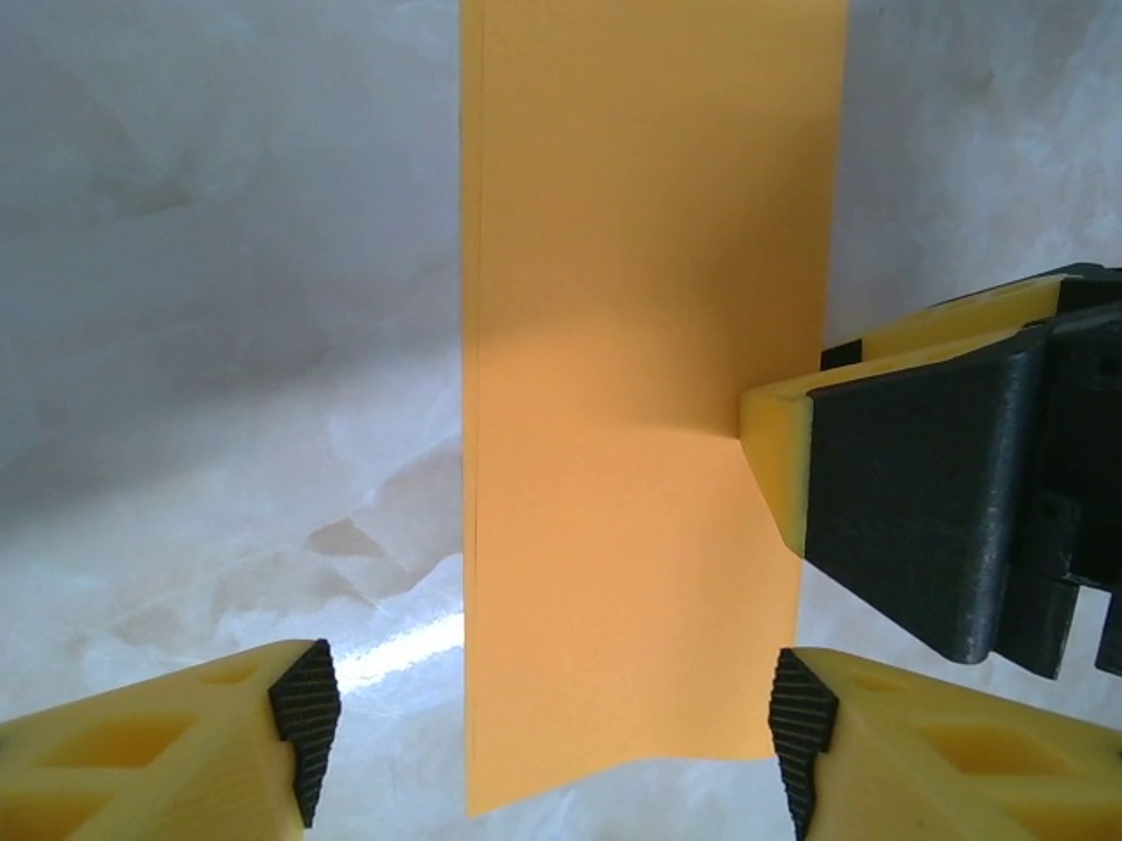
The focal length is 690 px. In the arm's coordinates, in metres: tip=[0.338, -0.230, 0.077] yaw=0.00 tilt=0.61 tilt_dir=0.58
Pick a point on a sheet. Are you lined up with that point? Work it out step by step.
Sheet: at (632, 351)
Going straight down, the gripper lands at: (405, 551)
Offset right in the picture ~ 0.057 m
Offset up in the picture ~ 0.042 m
Picture right, in the arm's axes = (cos(yaw), sin(yaw)) = (cos(0.00), sin(0.00)) = (1.000, 0.000)
Picture up, in the arm's axes = (-sin(yaw), cos(yaw)) = (0.000, 1.000)
Move = offset right * picture right + offset up * picture up = 0.057 * (1.000, 0.000) + 0.042 * (0.000, 1.000) = (0.057, 0.042) m
Target = tip + move = (0.338, -0.230) + (0.057, 0.042) = (0.395, -0.188) m
Distance to move = sqrt(0.057**2 + 0.042**2) = 0.071 m
Lined up (within 0.02 m)? 0.071 >= 0.02, so no
